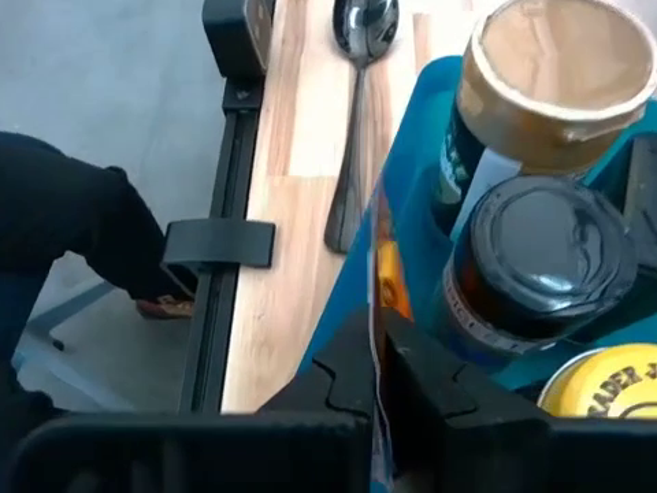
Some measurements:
### How far from the camera would you say the black lid @ (555,251) is?
0.117 m or so.

### In the real world, how wide is the black lid @ (555,251)?
0.042 m, roughly.

### How far is the black lid @ (555,251) located from the yellow lid @ (633,381)?
~0.035 m

